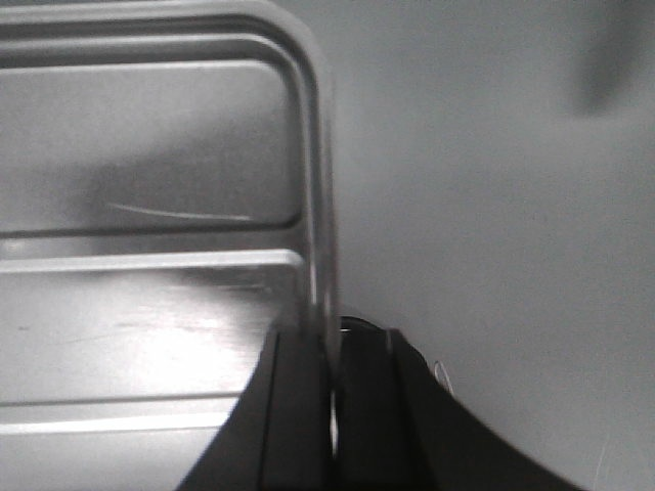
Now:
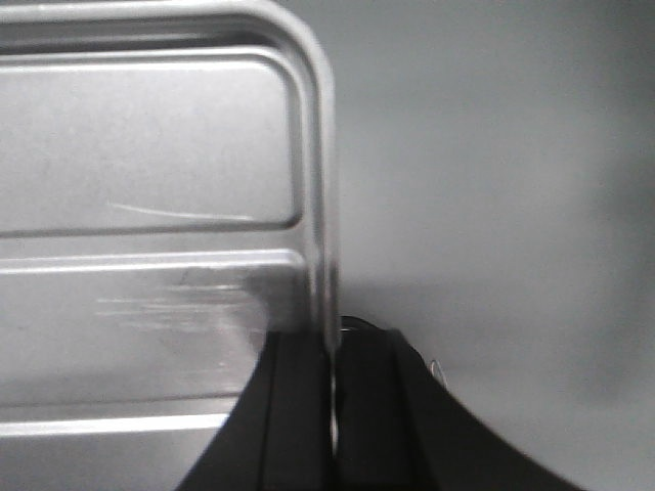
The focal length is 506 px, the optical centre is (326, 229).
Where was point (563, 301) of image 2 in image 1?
[566, 301]
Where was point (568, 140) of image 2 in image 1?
[571, 141]
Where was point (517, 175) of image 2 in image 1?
[519, 175]
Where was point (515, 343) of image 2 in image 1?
[517, 343]
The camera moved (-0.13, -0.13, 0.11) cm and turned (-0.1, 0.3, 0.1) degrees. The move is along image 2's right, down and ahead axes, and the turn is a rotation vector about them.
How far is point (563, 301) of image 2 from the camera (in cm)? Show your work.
Same point in image 1: (566, 301)
Lens distortion: small
With the camera's turn undone = (566, 301) rotated by (0.1, -0.3, -0.1) degrees = (563, 300)
Disparity in y = 300 − 301 = -1 px, too small to triangulate
Depth ≈ 99.7 cm
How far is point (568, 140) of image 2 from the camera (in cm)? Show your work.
Same point in image 1: (571, 141)
Lens distortion: small
With the camera's turn undone = (571, 141) rotated by (0.1, -0.3, -0.1) degrees = (568, 140)
Disparity in x = 568 − 568 = 0 px, too small to triangulate
Depth ≈ 97.3 cm
